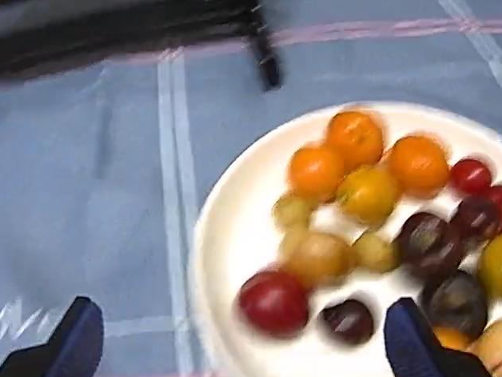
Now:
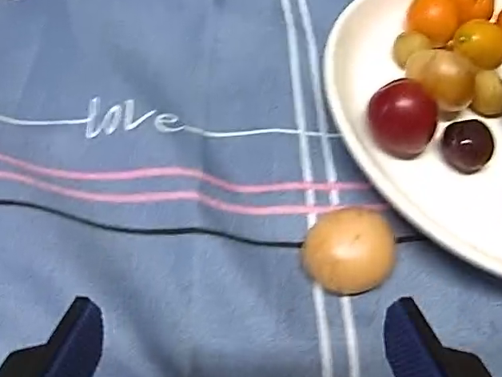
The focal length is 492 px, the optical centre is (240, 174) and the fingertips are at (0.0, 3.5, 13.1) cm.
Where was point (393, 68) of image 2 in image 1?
[274, 235]
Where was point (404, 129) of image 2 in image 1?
[275, 321]
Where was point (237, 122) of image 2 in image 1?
[118, 312]
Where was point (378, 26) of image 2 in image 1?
[258, 186]
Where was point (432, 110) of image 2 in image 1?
[303, 298]
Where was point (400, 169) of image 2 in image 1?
[276, 357]
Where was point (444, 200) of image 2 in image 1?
out of view
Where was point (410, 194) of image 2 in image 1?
out of view
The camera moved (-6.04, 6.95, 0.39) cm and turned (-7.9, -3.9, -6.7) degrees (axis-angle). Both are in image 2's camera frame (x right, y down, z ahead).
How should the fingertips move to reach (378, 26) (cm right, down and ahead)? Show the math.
Match in image 1: (258, 186)
Lens distortion: too large to triangulate
Depth by eye ~ 31.5 cm
Right of the camera ~ 9.4 cm
Down from the camera ~ -10.0 cm
From the fingertips = (right, down, depth) - fingertips = (9.4, -10.0, 31.5) - (0.0, 3.5, 13.1) = (9.4, -13.5, 18.4) cm
Is that point where the fingertips would close? no
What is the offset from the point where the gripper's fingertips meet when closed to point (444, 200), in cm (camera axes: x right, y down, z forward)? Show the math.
Match in image 1: out of view, so can't triangulate
Depth by eye ~ 25.5 cm
Right of the camera ~ 11.3 cm
Down from the camera ~ 1.4 cm
From the fingertips = (right, down, depth) - fingertips = (11.3, 1.4, 25.5) - (0.0, 3.5, 13.1) = (11.3, -2.1, 12.4) cm
Is that point where the fingertips would close? no
